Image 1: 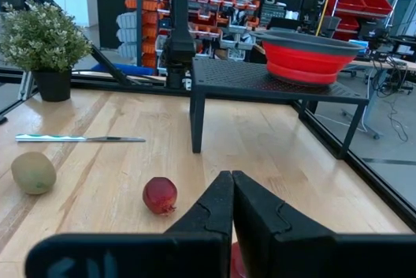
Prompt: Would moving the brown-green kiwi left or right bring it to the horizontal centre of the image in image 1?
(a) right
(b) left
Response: a

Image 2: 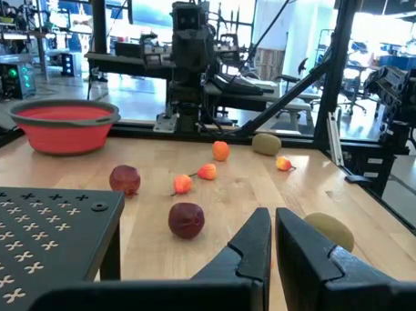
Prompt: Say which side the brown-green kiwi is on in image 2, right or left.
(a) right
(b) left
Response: a

